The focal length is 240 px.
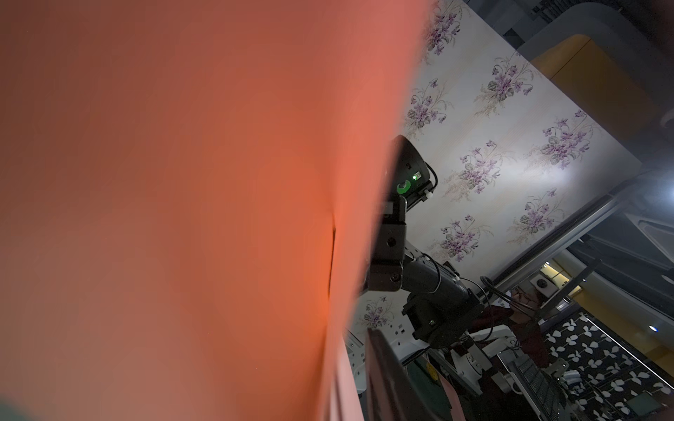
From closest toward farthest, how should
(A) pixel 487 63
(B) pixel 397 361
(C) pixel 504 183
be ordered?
(B) pixel 397 361 < (A) pixel 487 63 < (C) pixel 504 183

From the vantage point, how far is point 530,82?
62.3cm

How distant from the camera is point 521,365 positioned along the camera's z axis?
0.623 m

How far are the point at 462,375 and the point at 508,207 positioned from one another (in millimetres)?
930

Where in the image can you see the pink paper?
[182, 183]

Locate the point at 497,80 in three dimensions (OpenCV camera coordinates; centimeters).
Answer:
(44.7, -32.4, 64.0)

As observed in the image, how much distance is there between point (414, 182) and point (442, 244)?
0.577m

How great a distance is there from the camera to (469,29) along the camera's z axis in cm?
63.1

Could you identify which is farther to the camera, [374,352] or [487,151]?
[487,151]

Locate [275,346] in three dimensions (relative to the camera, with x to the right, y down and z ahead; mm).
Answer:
(-29, 66, 119)

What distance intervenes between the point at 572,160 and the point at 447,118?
340 millimetres

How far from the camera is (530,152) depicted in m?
0.653

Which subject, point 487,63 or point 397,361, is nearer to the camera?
point 397,361

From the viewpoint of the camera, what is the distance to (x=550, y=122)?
62.9 cm

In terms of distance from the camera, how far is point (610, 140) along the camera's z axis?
604 millimetres

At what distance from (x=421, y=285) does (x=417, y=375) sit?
808mm

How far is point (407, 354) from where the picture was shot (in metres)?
0.493

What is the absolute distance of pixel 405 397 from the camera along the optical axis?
0.063m
